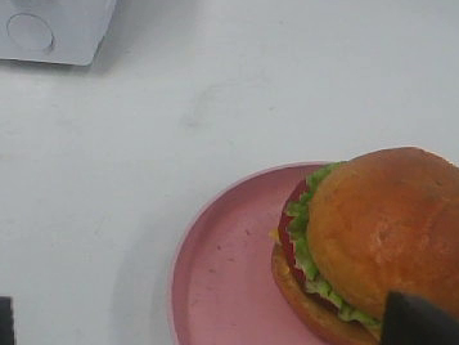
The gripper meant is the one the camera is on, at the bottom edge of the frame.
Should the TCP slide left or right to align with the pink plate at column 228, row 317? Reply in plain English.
To center on the pink plate at column 228, row 317, the arm must translate right.
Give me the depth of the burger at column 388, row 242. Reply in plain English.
From the look of it, the burger at column 388, row 242 is 316 millimetres from the camera.
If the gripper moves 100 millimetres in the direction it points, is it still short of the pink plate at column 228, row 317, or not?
yes
